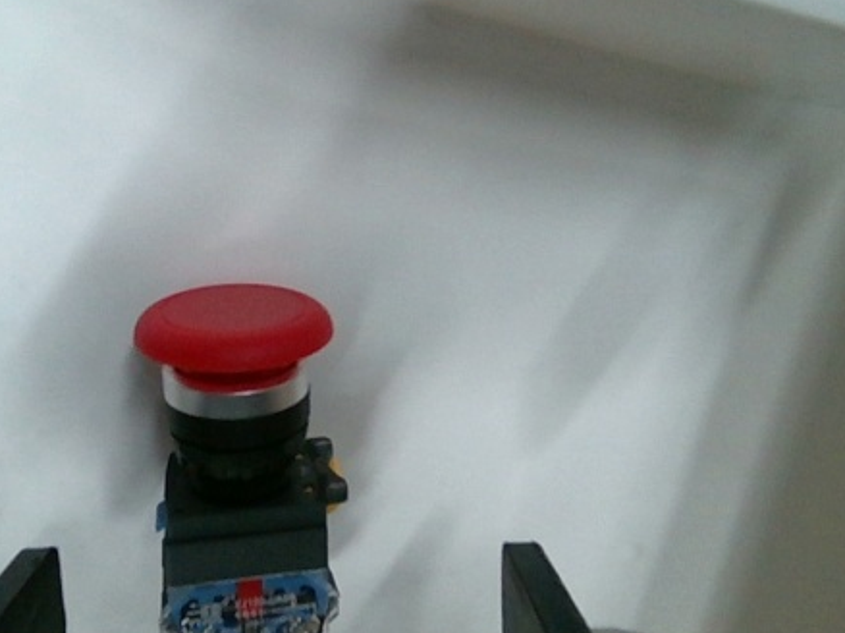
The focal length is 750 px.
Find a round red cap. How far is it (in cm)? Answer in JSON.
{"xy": [240, 332], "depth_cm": 14.9}
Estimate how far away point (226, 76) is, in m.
0.150
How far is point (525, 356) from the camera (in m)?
0.190
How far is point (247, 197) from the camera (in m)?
0.161
